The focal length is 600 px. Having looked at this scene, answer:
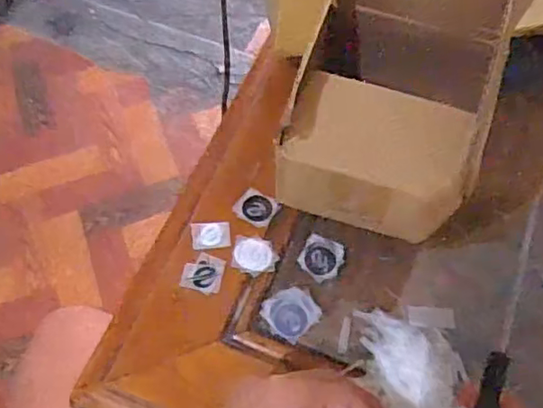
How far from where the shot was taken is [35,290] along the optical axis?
42.87 inches

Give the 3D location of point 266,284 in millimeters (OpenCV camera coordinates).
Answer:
(-4, 62, 467)

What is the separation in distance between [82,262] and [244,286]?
2.438 feet

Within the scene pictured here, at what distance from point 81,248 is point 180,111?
1.239 feet

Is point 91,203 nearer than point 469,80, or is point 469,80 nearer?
point 469,80

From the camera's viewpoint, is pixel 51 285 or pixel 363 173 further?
pixel 51 285

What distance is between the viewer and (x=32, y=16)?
4.494 feet

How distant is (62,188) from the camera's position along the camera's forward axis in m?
1.15

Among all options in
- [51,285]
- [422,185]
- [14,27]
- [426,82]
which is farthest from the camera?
[14,27]

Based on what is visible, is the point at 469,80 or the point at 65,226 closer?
the point at 469,80

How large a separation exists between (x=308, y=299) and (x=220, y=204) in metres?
0.11

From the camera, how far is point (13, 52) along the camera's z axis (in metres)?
1.31

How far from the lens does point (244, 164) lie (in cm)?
51.9

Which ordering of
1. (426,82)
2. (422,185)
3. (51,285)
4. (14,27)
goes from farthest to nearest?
(14,27) → (51,285) → (426,82) → (422,185)

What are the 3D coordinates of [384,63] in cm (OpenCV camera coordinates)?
(8.4, -10.5, 44.9)

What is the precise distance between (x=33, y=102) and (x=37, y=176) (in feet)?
0.66

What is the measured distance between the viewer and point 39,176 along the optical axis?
3.754ft

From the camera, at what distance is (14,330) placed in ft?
3.44

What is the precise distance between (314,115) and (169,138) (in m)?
0.93

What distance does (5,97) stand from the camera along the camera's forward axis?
124.4 centimetres

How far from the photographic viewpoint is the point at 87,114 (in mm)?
1229

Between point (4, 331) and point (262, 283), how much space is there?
29.89 inches

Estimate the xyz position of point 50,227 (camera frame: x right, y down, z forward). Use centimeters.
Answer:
(-42.4, 4.5, 113.1)
